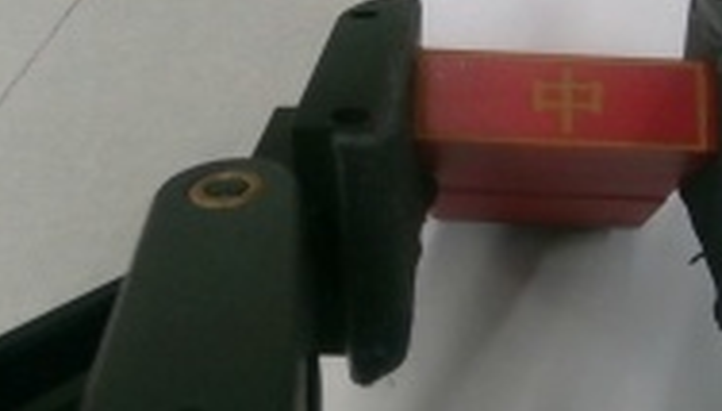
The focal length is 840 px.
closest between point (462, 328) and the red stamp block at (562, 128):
the red stamp block at (562, 128)
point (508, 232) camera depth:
132 mm
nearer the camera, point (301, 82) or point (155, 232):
point (155, 232)
